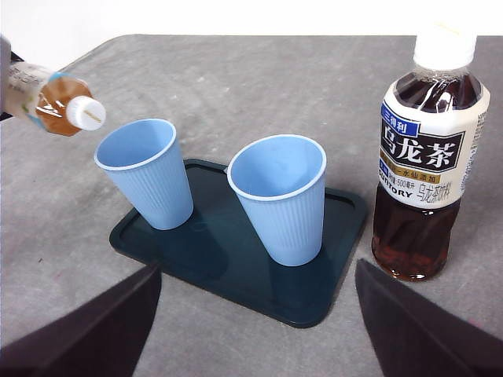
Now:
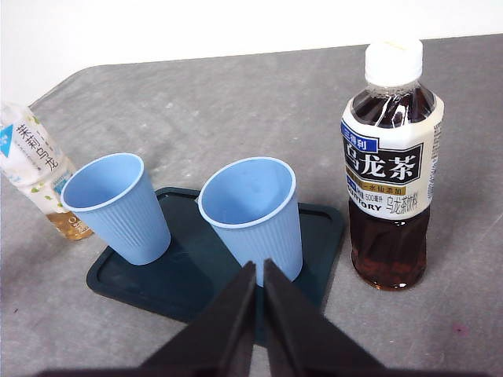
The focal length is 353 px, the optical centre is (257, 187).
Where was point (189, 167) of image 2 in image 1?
[215, 142]
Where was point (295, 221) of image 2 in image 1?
[320, 202]
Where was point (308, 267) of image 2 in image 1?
[326, 250]
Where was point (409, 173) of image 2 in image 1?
[446, 162]
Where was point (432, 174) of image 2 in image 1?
[469, 166]
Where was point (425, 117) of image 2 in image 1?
[470, 105]
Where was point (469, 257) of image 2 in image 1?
[491, 256]
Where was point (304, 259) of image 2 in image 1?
[323, 242]
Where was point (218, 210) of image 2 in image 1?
[246, 181]
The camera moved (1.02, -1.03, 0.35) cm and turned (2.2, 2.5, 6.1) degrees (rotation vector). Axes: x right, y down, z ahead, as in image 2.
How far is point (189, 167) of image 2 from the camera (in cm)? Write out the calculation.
In image 1: (215, 142)
Lens distortion: small
Corrected for the turn = (215, 142) rotated by (-2.2, -2.5, -6.1) degrees = (196, 161)
Shift in x = 196 - 189 = 7 px, too small to triangulate
Depth: about 52.2 cm
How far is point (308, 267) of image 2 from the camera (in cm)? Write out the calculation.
In image 1: (326, 250)
Lens distortion: small
Corrected for the turn = (326, 250) rotated by (-2.2, -2.5, -6.1) degrees = (318, 257)
Shift in x = 318 - 308 = 10 px
Pixels from centre = 318 - 257 = 61 px
Depth = (focal length * move right - pixels from centre * move ahead) / shift = (353 * 1.02 - 61 * 0.35) / 10 = (360.06 - 21.35) / 10 = 338.71 / 10 = 33.9 cm
